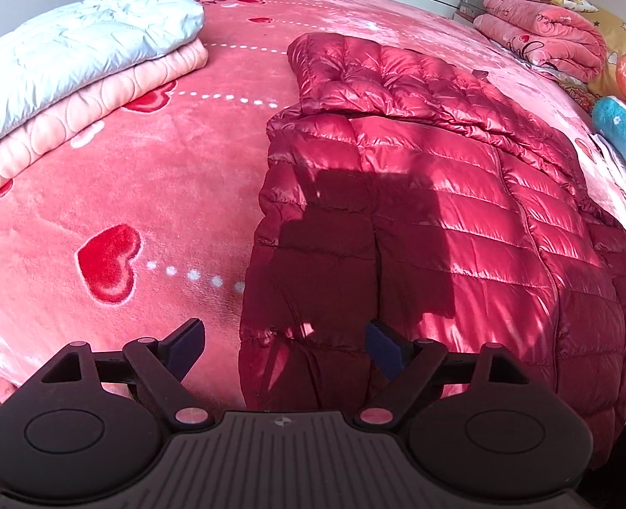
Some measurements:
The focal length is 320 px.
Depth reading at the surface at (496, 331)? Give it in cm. Approx. 17.1 cm
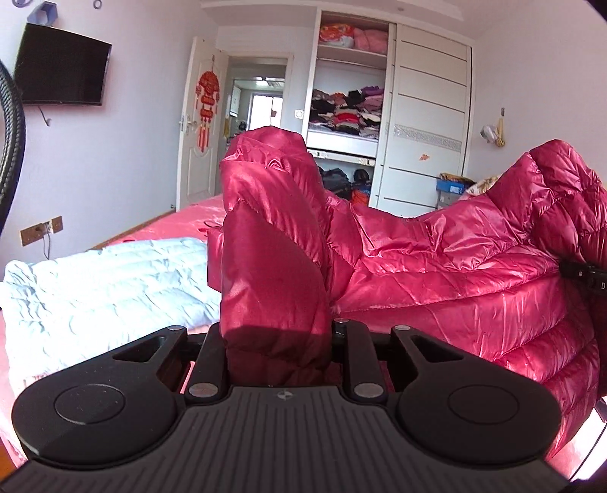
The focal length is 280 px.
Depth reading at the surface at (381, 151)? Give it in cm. Approx. 232.4 cm
